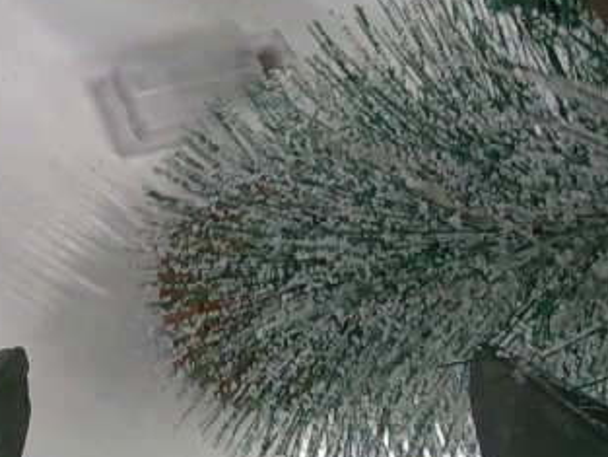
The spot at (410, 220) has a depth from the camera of 182 millimeters.
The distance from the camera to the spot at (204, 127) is 315 millimeters.
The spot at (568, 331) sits 175 millimeters from the camera.
